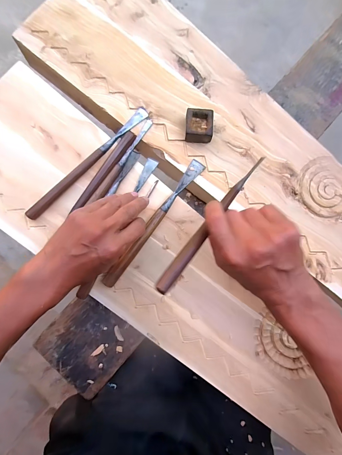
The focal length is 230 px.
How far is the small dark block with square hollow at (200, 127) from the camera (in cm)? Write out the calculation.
Edges: (199, 108), (199, 143)
Physical span: about 5.9 cm
Span in pixels = 143 - 108 = 35 px
Distance from the camera = focal length * physical span / span in pixels = 230 * 5.9 / 35 = 38.8 cm
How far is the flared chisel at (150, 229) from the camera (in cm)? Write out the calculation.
Edges: (200, 163), (104, 285)
Physical span: about 25.3 cm
Span in pixels = sqrt((200 - 104)^2 + (285 - 163)^2) = 155 px
Distance from the camera = focal length * physical span / span in pixels = 230 * 25.3 / 155 = 37.5 cm
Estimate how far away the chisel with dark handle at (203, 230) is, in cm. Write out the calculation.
Edges: (262, 156), (162, 294)
Physical span: about 21.8 cm
Span in pixels = sqrt((262 - 162)^2 + (294 - 156)^2) = 170 px
Distance from the camera = focal length * physical span / span in pixels = 230 * 21.8 / 170 = 29.5 cm
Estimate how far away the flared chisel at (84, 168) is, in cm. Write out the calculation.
Edges: (28, 217), (145, 110)
Physical span: about 26.6 cm
Span in pixels = sqrt((145 - 28)^2 + (217 - 110)^2) = 159 px
Distance from the camera = focal length * physical span / span in pixels = 230 * 26.6 / 159 = 38.5 cm
